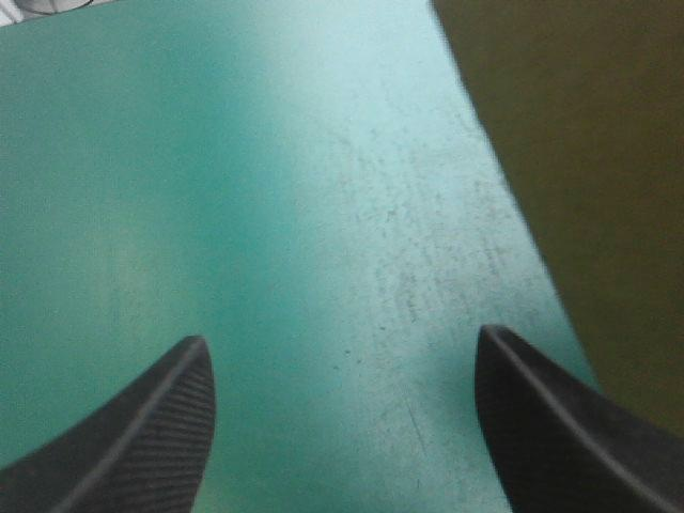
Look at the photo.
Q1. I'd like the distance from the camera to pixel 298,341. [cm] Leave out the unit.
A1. 38.0

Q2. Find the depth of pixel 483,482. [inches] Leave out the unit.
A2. 12.8

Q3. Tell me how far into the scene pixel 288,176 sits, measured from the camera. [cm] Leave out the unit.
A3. 44.7

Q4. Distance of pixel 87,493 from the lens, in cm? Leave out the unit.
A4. 6.4

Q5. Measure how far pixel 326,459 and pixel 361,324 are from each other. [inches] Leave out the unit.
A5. 3.6

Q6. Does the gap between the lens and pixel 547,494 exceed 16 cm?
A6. no

